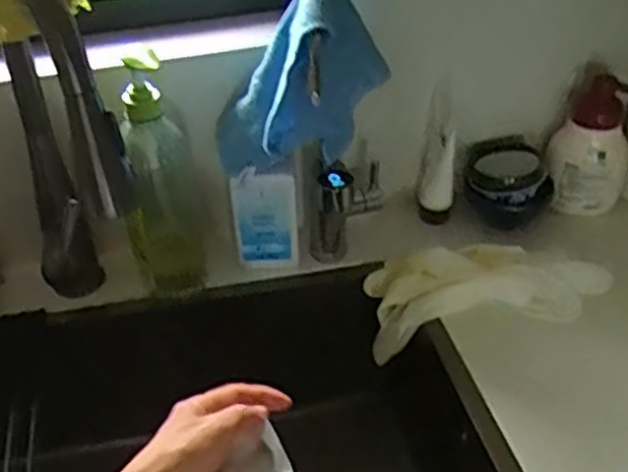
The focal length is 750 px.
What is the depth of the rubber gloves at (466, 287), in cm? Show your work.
Edges: (377, 333), (612, 277)
Physical size ≈ 25.7 cm
Size in pixels = sqrt((612 - 377)^2 + (333 - 277)^2) = 242 px
Depth = focal length * physical size / size in pixels = 750 * 25.7 / 242 = 79.6 cm
